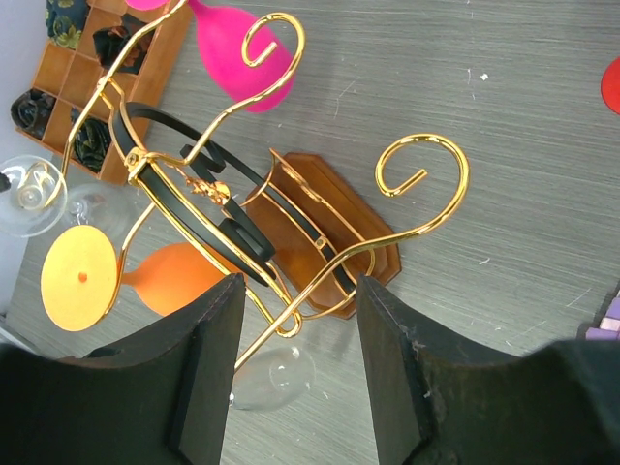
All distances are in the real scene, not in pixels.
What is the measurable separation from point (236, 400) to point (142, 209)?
0.334 meters

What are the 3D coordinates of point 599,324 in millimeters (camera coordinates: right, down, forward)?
(289, 86, 369)

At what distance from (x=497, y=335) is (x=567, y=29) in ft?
1.101

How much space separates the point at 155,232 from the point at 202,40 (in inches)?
13.33

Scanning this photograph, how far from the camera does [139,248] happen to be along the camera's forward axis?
24.27 inches

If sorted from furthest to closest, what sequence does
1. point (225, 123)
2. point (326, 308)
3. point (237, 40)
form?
point (225, 123)
point (326, 308)
point (237, 40)

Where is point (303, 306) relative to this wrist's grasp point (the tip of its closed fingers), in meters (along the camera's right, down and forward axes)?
(0.001, 0.072, 0.343)

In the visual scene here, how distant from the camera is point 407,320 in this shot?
0.096 m

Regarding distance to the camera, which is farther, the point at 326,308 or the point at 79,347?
the point at 79,347

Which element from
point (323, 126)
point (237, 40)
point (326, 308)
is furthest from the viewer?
point (323, 126)

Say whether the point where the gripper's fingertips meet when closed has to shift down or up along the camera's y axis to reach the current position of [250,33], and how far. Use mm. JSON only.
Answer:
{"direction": "up", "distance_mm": 205}

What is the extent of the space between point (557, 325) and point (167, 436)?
1.395 feet

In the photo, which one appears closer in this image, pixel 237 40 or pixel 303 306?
pixel 237 40

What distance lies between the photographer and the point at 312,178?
19.38 inches

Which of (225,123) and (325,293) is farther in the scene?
(225,123)

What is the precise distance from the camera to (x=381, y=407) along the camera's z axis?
0.104m

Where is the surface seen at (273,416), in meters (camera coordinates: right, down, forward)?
(-0.041, 0.236, 0.498)

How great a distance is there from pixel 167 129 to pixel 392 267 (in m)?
0.422

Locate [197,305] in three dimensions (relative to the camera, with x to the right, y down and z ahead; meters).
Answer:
(-0.031, 0.020, 0.108)

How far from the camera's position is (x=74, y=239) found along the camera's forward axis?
0.275 metres

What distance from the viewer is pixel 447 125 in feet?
1.454

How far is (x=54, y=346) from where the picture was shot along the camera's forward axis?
26.67 inches

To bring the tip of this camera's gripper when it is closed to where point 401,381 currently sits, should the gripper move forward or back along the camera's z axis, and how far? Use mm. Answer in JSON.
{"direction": "back", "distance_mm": 68}

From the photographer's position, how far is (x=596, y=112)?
0.386 metres

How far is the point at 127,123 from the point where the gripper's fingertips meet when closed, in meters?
0.186

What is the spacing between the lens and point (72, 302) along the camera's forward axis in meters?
0.269

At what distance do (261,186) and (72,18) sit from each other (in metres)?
0.459
